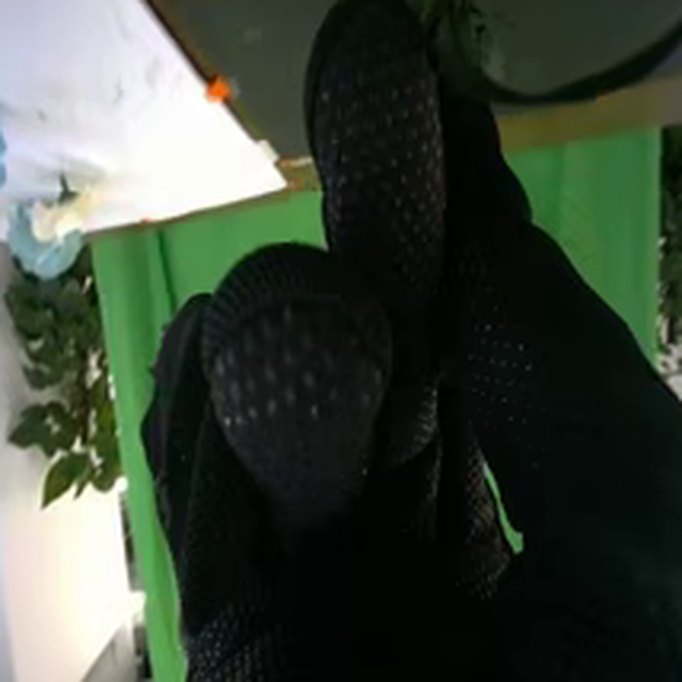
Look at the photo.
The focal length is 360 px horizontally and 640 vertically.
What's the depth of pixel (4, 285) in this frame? around 8.2 ft
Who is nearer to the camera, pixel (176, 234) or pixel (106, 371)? pixel (176, 234)
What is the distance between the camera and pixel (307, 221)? around 4.3 ft
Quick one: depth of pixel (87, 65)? around 0.5 ft
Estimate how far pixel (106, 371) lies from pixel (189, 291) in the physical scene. around 6.7 ft
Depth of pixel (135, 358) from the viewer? around 4.4 ft
